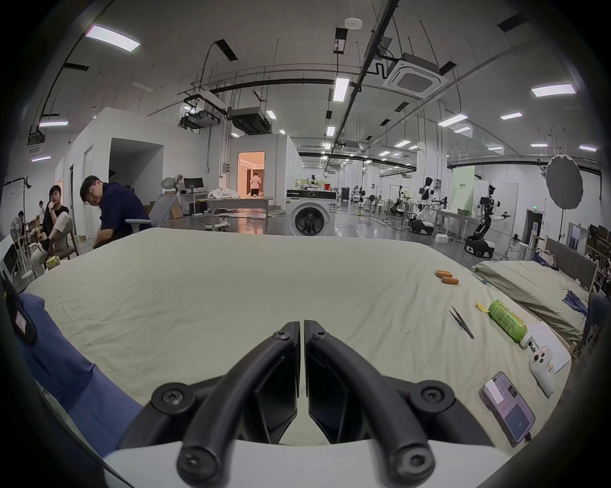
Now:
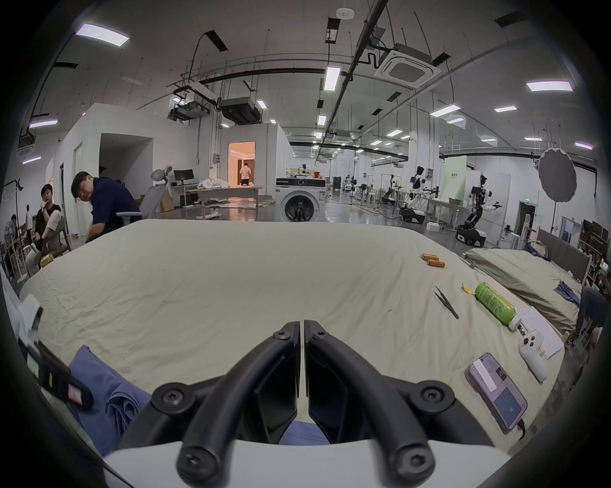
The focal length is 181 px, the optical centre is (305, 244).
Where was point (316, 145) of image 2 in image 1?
[325, 156]
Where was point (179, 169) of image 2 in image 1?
[189, 177]
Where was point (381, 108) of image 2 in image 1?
[389, 119]
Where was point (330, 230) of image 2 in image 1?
[340, 245]
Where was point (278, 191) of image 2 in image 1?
[289, 203]
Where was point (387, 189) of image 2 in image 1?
[395, 200]
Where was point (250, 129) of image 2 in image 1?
[259, 139]
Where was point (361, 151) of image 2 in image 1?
[369, 161]
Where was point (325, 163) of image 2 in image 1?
[333, 173]
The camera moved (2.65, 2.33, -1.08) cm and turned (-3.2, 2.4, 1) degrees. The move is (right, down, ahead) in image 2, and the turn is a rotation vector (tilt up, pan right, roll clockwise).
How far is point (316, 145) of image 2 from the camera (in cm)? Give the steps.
Match in image 1: (325, 156)
Lens distortion: too large to triangulate
Depth by eye ≈ 714.3 cm
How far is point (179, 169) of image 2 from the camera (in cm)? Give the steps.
Match in image 1: (189, 177)
Lens distortion: too large to triangulate
Depth by eye ≈ 496.0 cm
